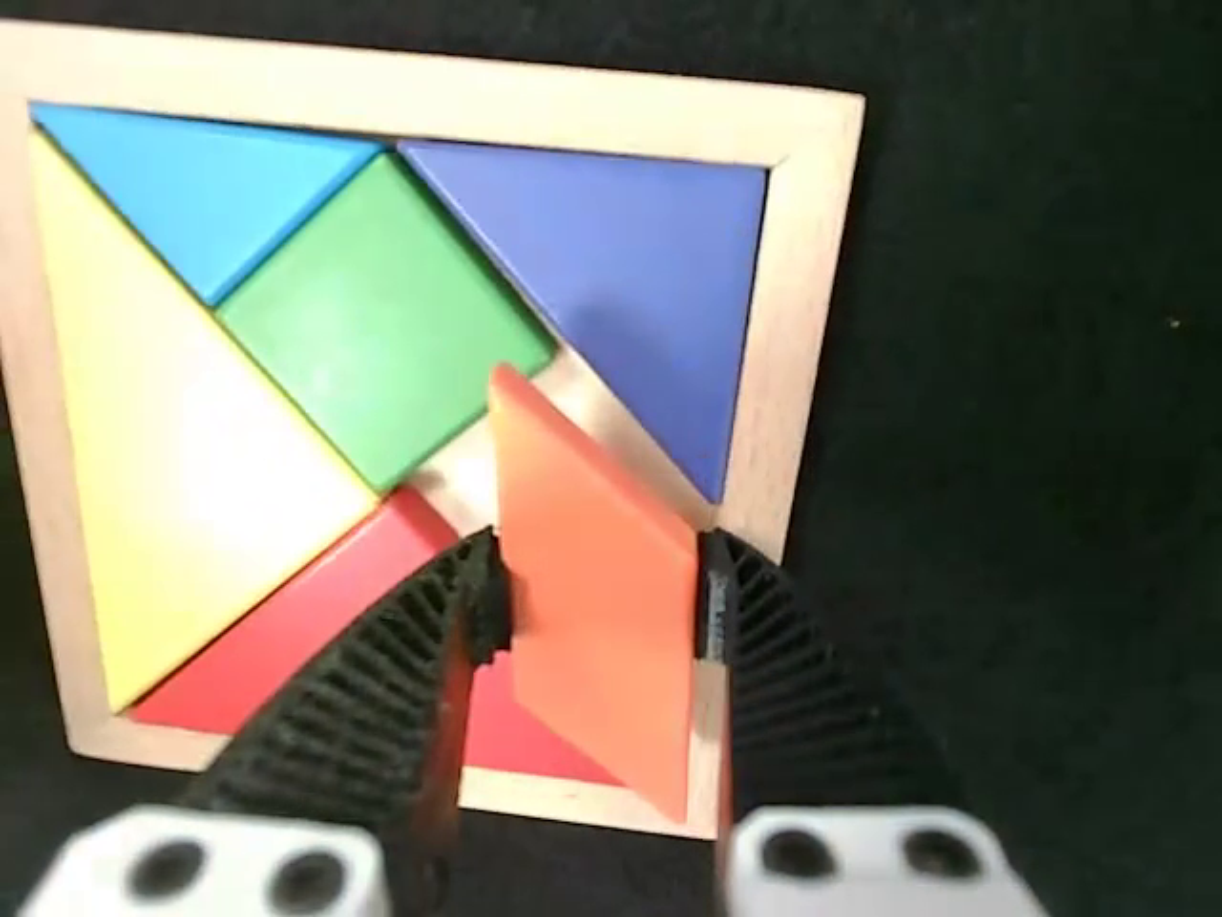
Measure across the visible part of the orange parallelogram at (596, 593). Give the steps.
Actual size ≈ 2.7 cm
Edges: (513, 599), (696, 587)
Apparent size = √((696 − 513)² + (599 − 587)²) = 183 px
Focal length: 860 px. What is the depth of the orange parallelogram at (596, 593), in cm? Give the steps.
Depth = focal length × actual size ÷ apparent size = 860 × 2.7 ÷ 183 = 12.7 cm
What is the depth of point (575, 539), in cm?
11.7
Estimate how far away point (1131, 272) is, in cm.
12.1
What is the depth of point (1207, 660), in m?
0.142
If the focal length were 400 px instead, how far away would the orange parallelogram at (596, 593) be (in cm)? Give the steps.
Depth = focal length × actual size ÷ apparent size = 400 × 2.7 ÷ 183 = 5.9 cm
